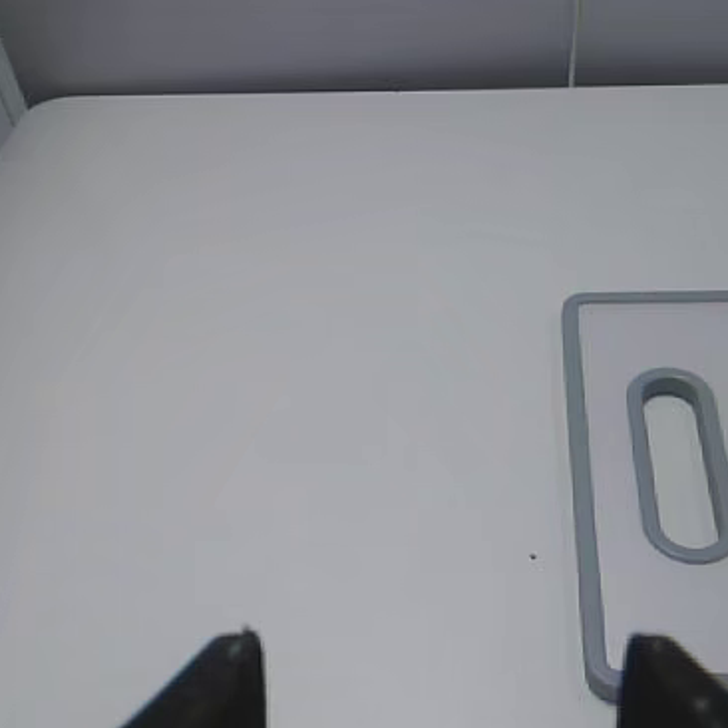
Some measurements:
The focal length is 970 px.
**Should the camera pan left to bring the grey handle to the centre of the shot?**
no

**If the left and right halves of the photo were swapped, would the grey handle end up in the right half?**
no

